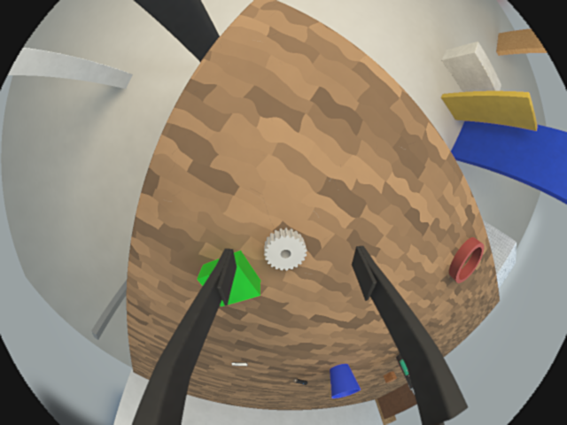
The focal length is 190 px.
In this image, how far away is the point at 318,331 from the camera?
0.278 m

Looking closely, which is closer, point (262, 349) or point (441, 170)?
point (441, 170)

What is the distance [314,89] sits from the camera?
0.147 m

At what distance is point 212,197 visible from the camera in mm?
178

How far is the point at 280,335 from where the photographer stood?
273 mm

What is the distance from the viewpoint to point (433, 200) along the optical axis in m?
0.200

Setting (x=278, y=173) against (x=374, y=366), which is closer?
(x=278, y=173)

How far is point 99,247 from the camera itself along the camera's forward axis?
1040 millimetres

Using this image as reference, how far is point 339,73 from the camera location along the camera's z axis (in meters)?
0.141

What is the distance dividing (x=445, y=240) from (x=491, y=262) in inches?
13.48

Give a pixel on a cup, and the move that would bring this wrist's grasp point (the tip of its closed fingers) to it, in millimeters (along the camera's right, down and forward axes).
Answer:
(343, 381), offset (130, 359, 176)

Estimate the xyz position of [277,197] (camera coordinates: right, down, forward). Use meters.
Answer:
(-0.006, -0.015, 0.184)

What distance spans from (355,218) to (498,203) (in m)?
2.600

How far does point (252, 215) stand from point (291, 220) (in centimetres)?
4.0

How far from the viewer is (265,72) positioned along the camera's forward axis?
0.138 meters

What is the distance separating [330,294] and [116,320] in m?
2.680

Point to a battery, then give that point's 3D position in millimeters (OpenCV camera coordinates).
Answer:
(300, 381), at (46, 446, 368)

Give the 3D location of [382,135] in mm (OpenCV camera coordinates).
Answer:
(100, -79, 166)

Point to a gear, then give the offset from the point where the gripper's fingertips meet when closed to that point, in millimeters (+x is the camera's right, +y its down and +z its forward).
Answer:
(284, 243), offset (-7, -2, 54)

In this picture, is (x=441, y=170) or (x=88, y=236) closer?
(x=441, y=170)

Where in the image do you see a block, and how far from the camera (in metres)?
(243,279), 0.186 metres
